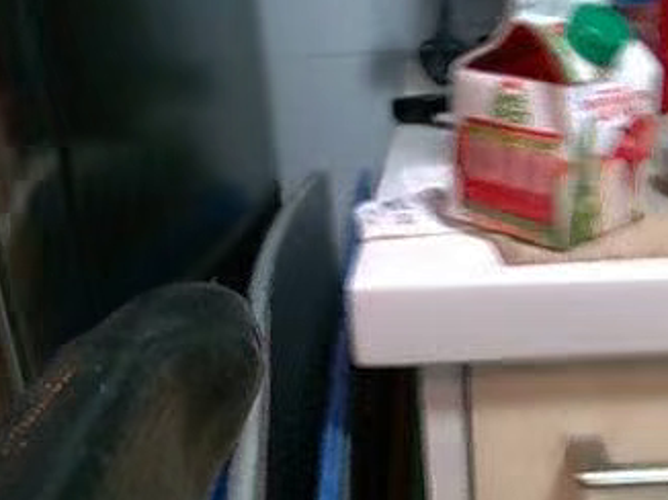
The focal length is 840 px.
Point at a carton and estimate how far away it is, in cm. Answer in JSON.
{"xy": [552, 128], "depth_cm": 33.2}
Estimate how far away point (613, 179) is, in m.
0.357
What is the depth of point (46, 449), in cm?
6.3
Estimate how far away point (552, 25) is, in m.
0.340
